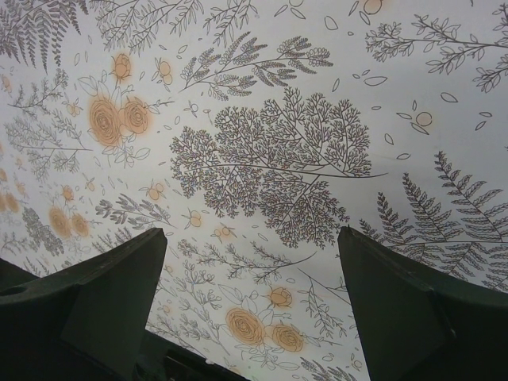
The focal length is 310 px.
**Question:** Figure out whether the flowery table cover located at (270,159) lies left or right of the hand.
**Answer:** right

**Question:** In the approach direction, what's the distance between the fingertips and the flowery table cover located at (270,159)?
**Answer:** about 7.1 centimeters

